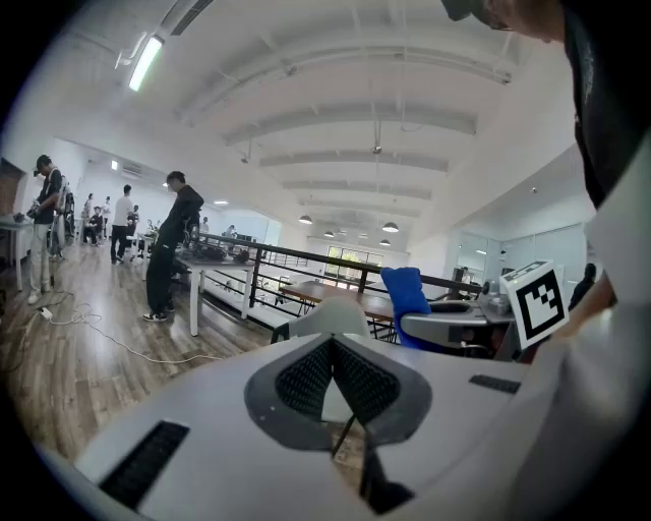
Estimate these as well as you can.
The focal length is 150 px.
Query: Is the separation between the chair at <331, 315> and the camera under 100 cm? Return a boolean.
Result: True
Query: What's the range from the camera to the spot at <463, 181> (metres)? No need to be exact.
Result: Approximately 2.19 m.
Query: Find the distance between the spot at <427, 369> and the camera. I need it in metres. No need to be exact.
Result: Approximately 0.05 m.
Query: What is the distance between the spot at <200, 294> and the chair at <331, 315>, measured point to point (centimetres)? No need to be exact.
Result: Approximately 236 cm.
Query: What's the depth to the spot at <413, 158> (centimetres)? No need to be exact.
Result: Approximately 284 cm.
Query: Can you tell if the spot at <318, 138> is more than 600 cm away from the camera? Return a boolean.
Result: False
